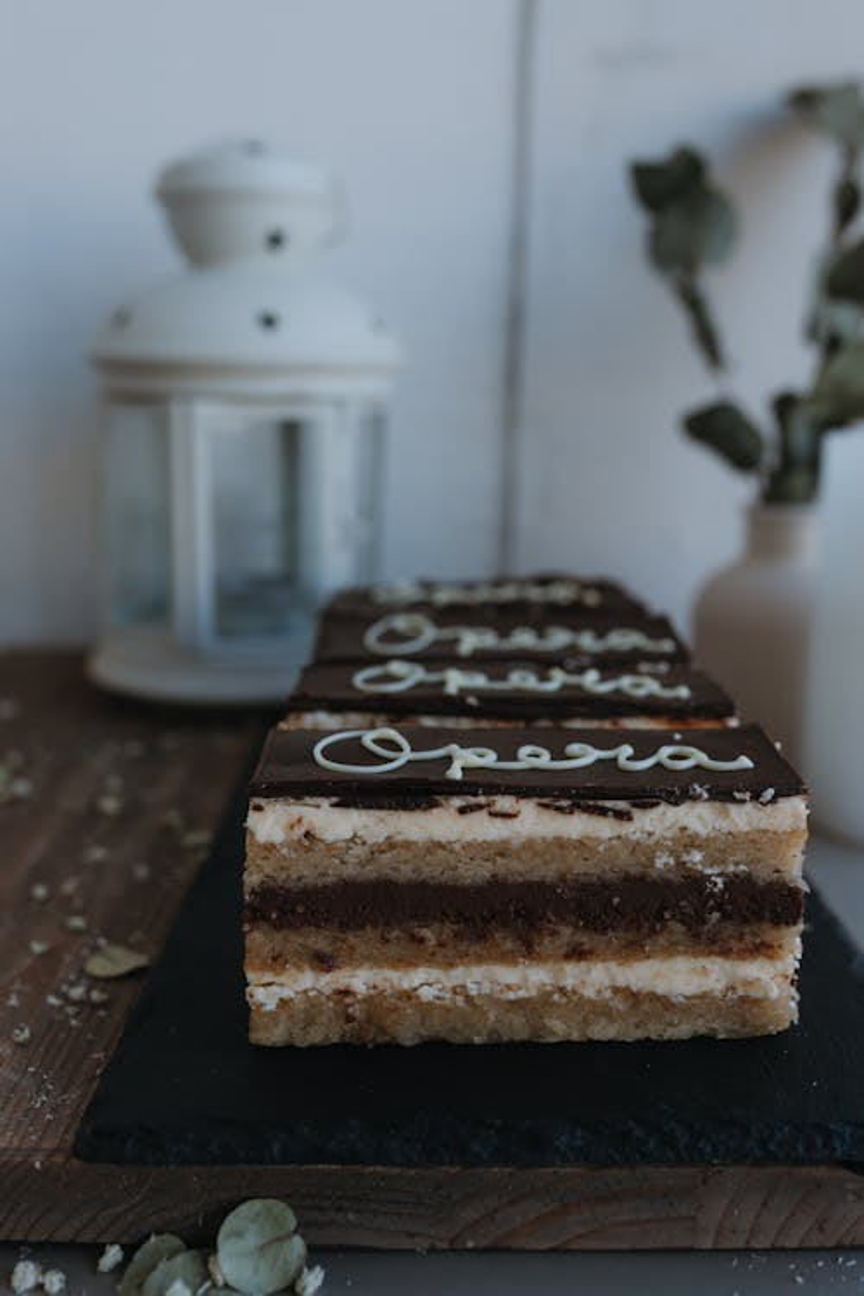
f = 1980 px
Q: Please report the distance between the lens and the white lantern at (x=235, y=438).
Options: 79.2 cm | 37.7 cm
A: 79.2 cm
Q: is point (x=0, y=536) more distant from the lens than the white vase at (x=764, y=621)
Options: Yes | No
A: Yes
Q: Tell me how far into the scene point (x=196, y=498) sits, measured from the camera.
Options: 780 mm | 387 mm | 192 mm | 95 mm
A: 780 mm
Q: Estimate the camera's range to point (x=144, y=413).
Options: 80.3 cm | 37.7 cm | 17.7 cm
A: 80.3 cm
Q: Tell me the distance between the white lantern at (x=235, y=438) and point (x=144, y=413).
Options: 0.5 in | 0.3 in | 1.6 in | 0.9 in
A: 1.6 in
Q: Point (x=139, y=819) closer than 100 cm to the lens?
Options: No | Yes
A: Yes
